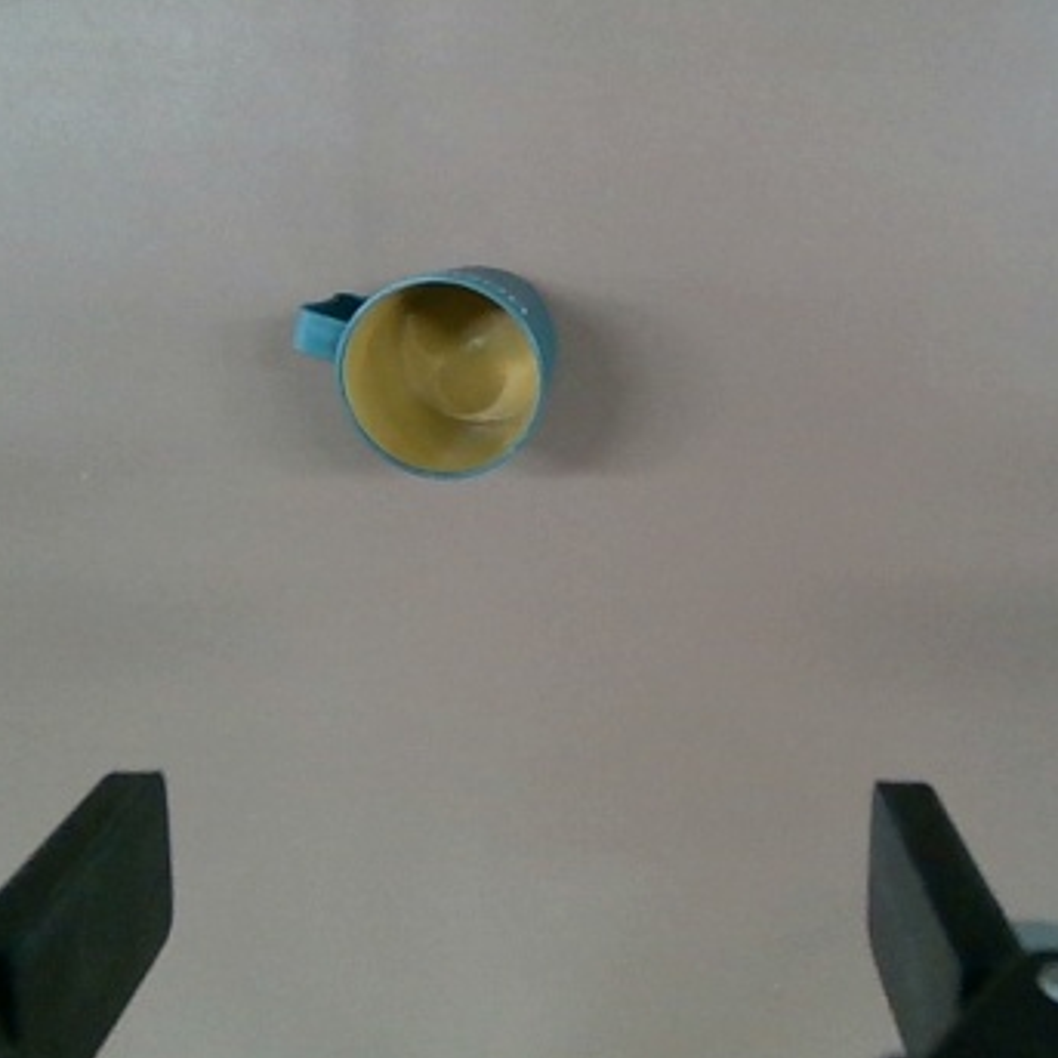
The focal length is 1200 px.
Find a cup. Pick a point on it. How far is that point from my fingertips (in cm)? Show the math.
Where the fingertips would meet: pixel (530, 806), depth ≈ 16.4 cm
Cup: pixel (442, 371), depth ≈ 55.8 cm
Forward = object depth - fingertip depth = 55.8 - 16.4 = 39.4 cm
Right of the fingertips ≈ -6.7 cm
Down from the fingertips ≈ -6.0 cm
Distance = sqrt(forward^2 + right^2 + down^2) = sqrt(39.4^2 + (-6.7)^2 + (-6.0)^2) = 40.4 cm
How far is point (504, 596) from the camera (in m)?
0.580
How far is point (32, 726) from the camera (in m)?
0.602
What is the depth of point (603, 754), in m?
0.589
